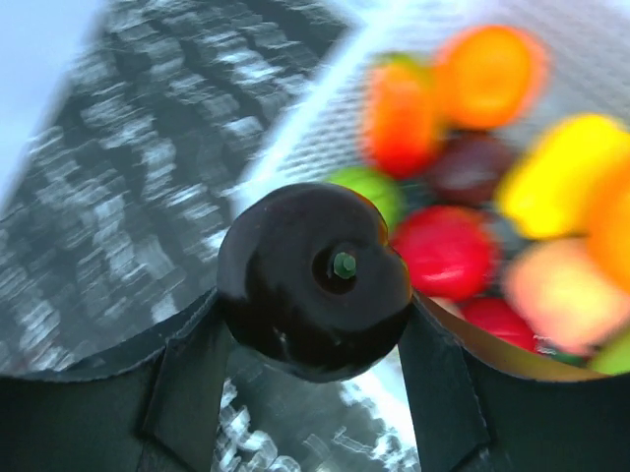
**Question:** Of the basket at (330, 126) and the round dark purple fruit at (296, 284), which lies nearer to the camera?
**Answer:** round dark purple fruit

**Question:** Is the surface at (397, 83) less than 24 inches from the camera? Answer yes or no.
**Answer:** Yes

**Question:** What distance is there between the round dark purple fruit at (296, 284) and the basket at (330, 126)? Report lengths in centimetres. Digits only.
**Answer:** 20.8

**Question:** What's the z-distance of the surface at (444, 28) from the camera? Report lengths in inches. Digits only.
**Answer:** 11.0

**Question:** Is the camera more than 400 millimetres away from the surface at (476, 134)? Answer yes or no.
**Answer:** No

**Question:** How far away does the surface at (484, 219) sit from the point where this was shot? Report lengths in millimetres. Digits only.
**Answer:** 290

